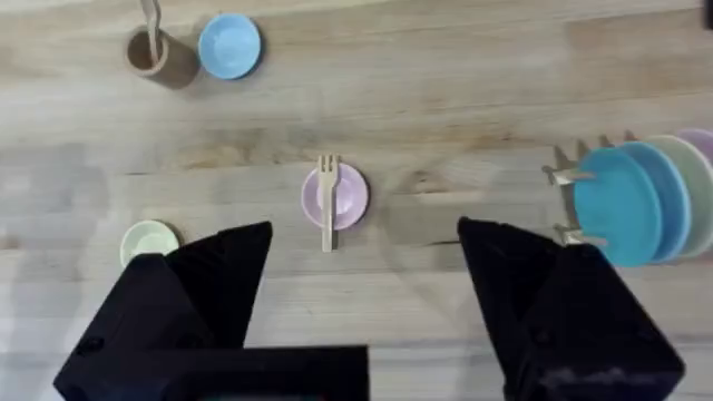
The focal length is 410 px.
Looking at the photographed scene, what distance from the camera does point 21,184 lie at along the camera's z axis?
551 millimetres

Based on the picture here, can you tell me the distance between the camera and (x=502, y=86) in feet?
1.500

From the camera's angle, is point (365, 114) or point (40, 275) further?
point (40, 275)

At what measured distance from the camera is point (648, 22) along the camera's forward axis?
433 mm

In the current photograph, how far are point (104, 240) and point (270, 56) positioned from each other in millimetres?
323

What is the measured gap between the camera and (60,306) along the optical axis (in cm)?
54.0

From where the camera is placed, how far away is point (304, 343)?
0.494 meters

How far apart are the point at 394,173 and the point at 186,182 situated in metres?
0.263

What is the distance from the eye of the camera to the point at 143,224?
1.681 feet

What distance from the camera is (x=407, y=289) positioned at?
476 millimetres

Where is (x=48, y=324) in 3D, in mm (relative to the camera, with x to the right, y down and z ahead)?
(-418, 174, 543)

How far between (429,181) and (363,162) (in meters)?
0.080

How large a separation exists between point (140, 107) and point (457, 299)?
0.460 m

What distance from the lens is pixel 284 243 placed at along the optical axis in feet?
1.631

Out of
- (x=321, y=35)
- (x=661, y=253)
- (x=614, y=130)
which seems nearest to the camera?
(x=661, y=253)

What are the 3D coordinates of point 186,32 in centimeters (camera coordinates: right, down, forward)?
(-22.0, -20.4, 51.3)

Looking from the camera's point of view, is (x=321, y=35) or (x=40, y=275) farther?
(x=40, y=275)

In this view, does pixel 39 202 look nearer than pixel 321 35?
No

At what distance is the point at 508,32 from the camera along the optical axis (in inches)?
17.91

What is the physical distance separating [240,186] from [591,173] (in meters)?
0.387

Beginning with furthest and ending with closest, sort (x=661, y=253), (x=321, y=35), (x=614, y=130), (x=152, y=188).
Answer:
1. (x=152, y=188)
2. (x=321, y=35)
3. (x=614, y=130)
4. (x=661, y=253)

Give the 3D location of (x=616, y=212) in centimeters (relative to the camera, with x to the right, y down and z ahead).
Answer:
(22.8, 1.6, 36.3)

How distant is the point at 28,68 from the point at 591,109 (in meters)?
0.710
